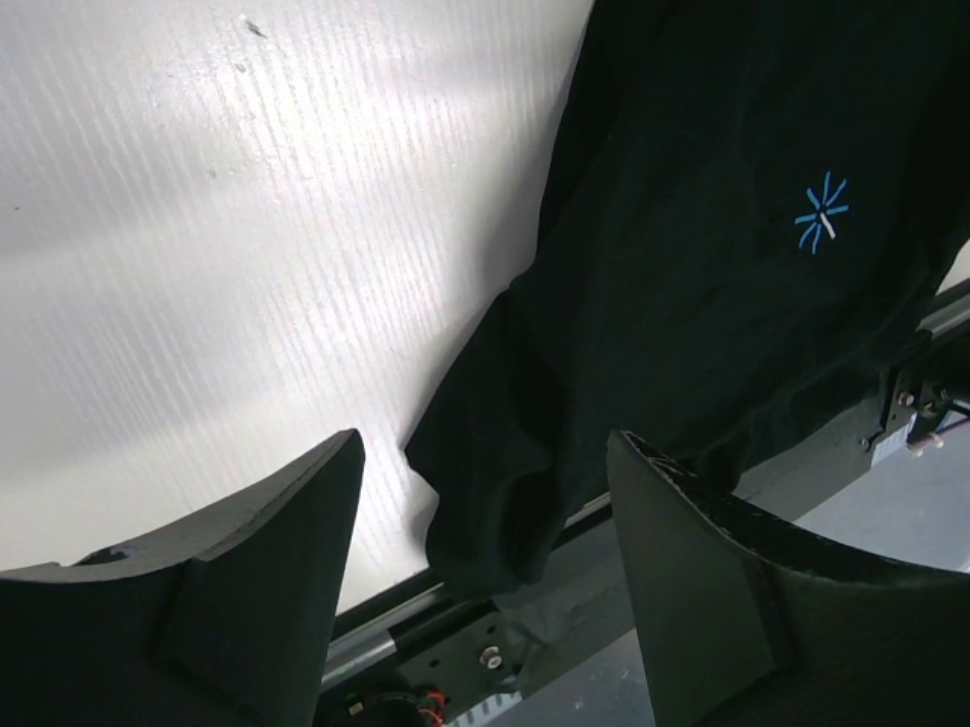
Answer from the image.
<question>hmm, the t-shirt seen at (713, 273)... left of my hand or right?</question>
<answer>Right</answer>
<question>Is the gripper to the left of the logo seen at (822, 212) in the image? Yes or no?</question>
<answer>Yes</answer>
<question>What is the projected distance from the fingertips to the t-shirt seen at (713, 273) along the approach direction?</question>
<answer>Approximately 17.7cm</answer>
